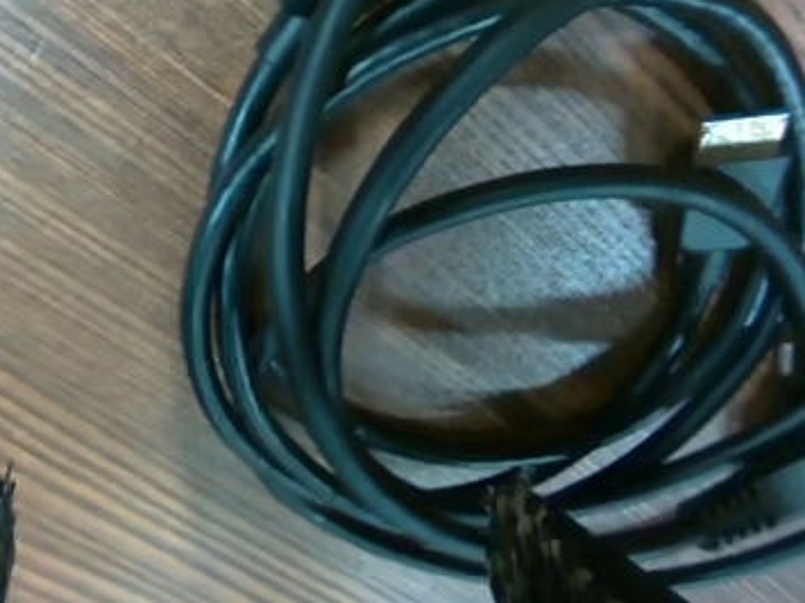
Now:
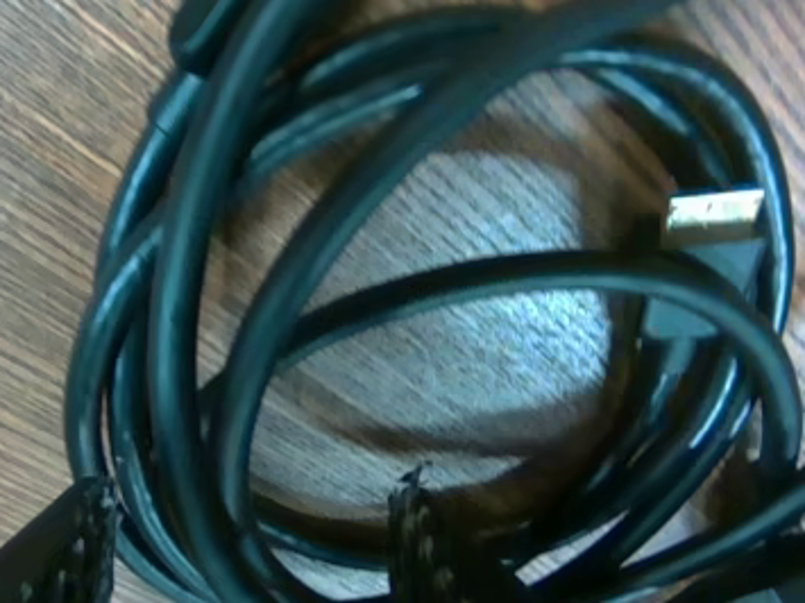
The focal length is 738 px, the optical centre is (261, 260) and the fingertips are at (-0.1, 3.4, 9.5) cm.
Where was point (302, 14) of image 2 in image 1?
out of view
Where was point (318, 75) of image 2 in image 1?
[398, 17]
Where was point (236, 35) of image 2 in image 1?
out of view
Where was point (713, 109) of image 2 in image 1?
[744, 43]
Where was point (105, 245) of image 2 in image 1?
[216, 166]
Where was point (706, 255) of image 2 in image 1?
[735, 171]
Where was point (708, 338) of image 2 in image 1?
[741, 251]
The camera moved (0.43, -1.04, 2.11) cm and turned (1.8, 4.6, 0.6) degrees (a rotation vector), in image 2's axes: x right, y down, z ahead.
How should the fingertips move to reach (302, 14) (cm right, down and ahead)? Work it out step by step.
In image 1: out of view, so can't triangulate
Depth by eye ≈ 8.1 cm
Right of the camera = (x - centre x) × depth / focal length = (302 - 261) × 8.1 / 738 = 0.4 cm
Down from the camera = (y - centre y) × depth / focal length = (14 - 260) × 8.1 / 738 = -2.7 cm
Offset = (right, down, depth) - fingertips = (0.4, -2.7, 8.1) - (-0.1, 3.4, 9.5) = (0.5, -6.1, -1.4) cm
Would the fingertips close on that exact spot? no
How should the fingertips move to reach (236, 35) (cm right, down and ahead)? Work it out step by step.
In image 1: out of view, so can't triangulate
Depth by eye ≈ 8.1 cm
Right of the camera = (x - centre x) × depth / focal length = (236 - 261) × 8.1 / 738 = -0.3 cm
Down from the camera = (y - centre y) × depth / focal length = (35 - 260) × 8.1 / 738 = -2.5 cm
Offset = (right, down, depth) - fingertips = (-0.3, -2.5, 8.1) - (-0.1, 3.4, 9.5) = (-0.2, -5.9, -1.4) cm
Would the fingertips close on that exact spot? no
